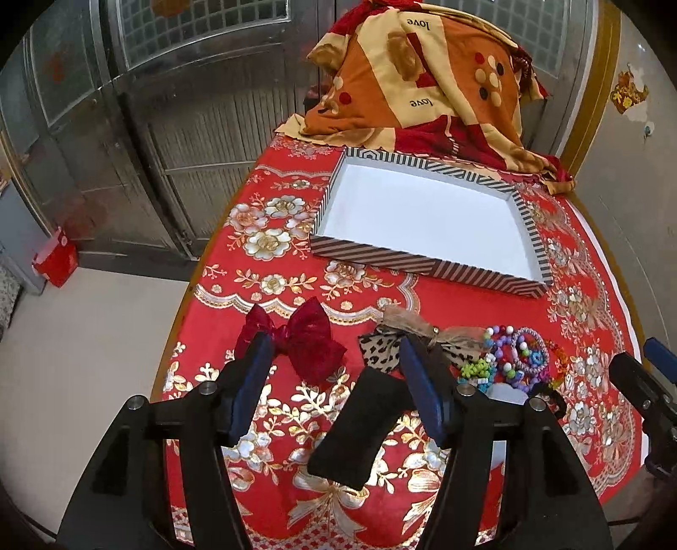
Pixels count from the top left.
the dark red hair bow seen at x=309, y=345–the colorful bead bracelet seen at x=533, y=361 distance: 10.1 inches
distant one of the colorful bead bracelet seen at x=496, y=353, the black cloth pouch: the colorful bead bracelet
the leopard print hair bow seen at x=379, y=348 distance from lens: 9.9 inches
